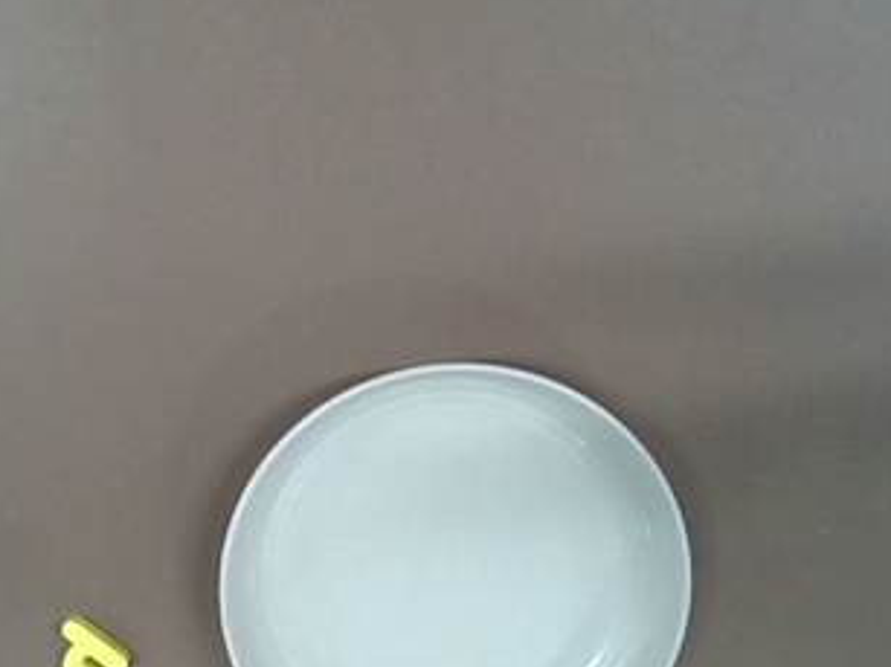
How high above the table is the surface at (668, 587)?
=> 1.7 centimetres.
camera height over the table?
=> 46.8 centimetres.
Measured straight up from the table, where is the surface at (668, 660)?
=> 2.0 centimetres.
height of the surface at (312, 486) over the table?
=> 0.0 centimetres.
